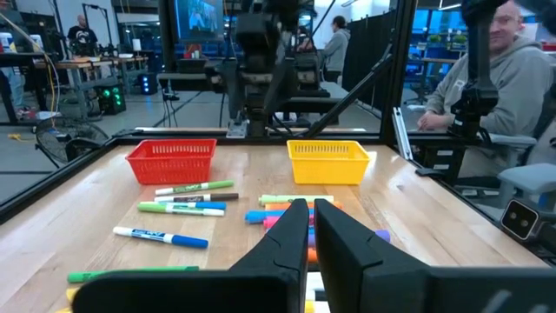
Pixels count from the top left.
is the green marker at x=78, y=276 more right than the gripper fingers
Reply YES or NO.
NO.
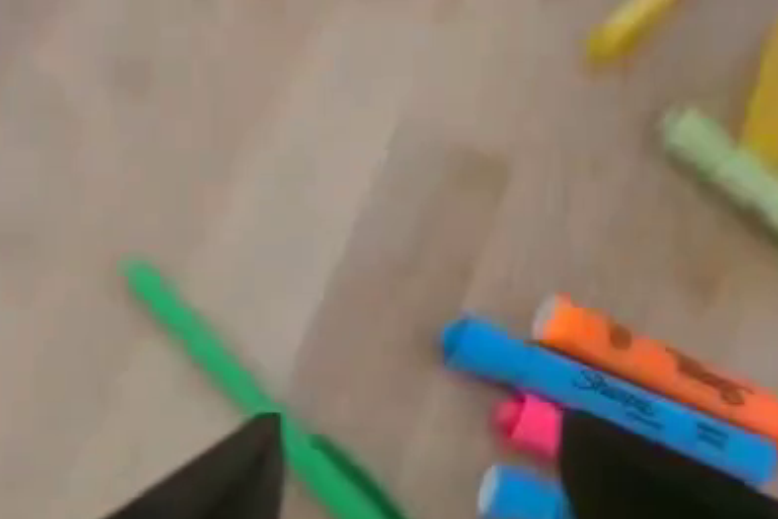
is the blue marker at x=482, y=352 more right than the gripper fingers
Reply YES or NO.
YES.
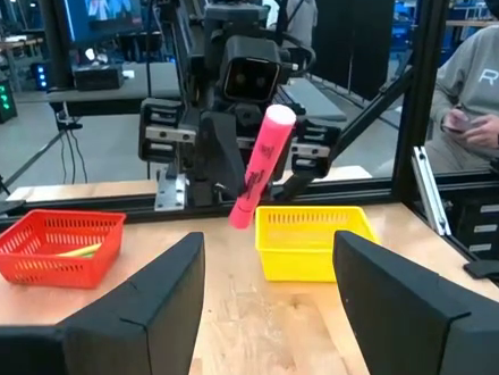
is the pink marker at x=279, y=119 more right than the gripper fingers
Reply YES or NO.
YES.
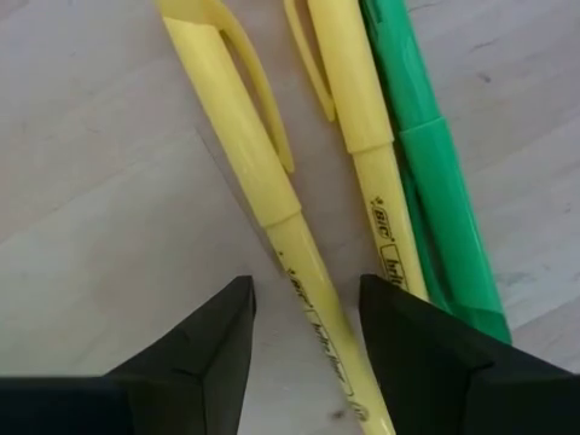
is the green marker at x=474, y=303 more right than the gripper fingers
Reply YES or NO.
YES.
